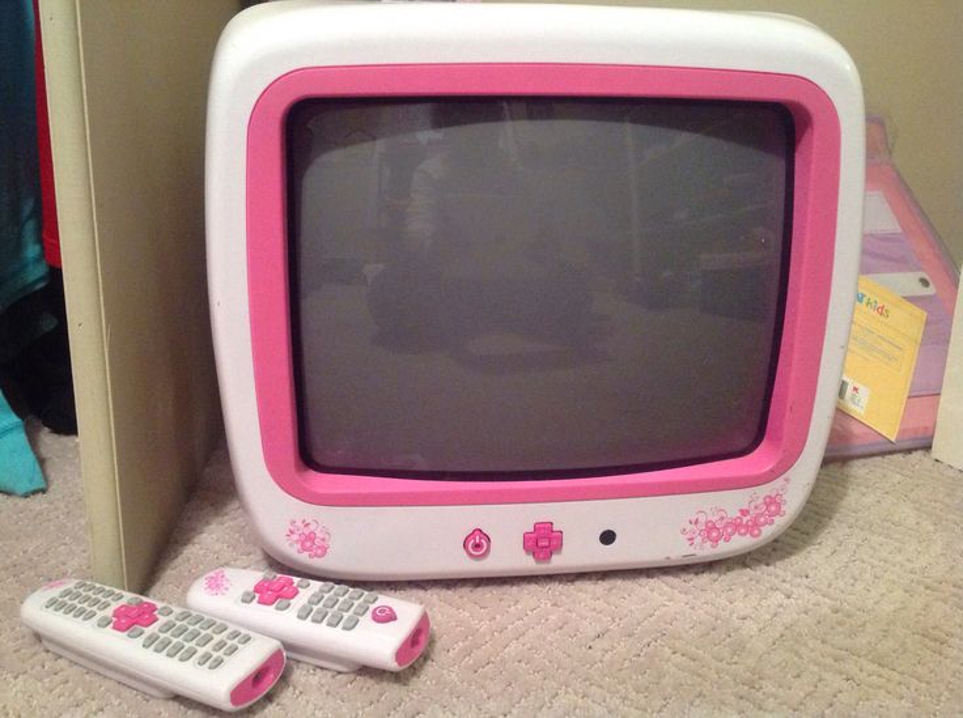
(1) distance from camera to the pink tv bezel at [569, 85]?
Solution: Roughly 67.5 cm from the viewpoint.
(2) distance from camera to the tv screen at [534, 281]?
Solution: Roughly 71.2 cm from the viewpoint.
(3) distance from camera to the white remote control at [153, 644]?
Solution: Roughly 67.7 cm from the viewpoint.
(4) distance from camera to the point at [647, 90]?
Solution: Roughly 67.9 cm from the viewpoint.
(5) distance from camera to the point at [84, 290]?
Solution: Roughly 67.9 cm from the viewpoint.
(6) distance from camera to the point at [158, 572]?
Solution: Roughly 77.4 cm from the viewpoint.
